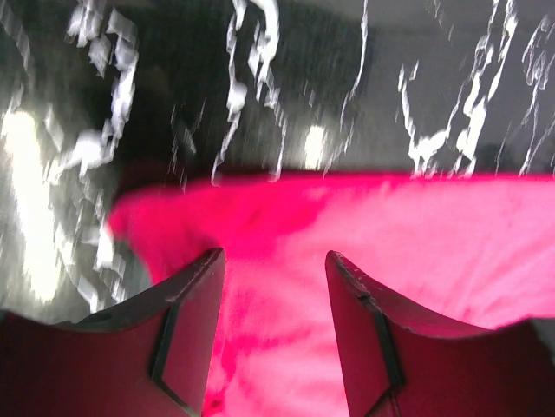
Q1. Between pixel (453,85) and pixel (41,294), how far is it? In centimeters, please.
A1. 21.0cm

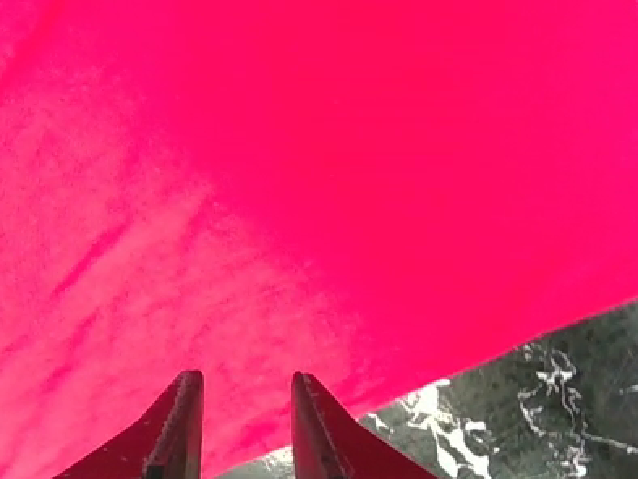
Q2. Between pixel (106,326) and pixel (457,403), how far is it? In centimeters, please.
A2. 15.5cm

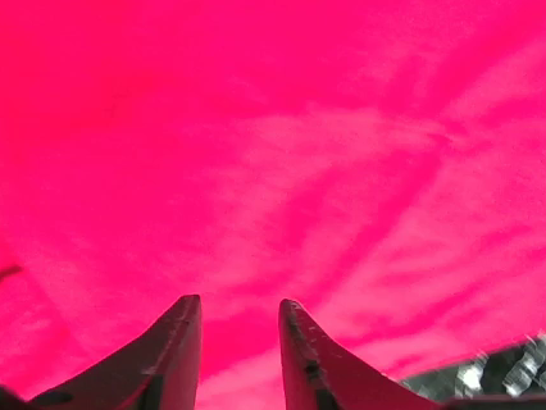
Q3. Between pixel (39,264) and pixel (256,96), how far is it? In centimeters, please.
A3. 11.8cm

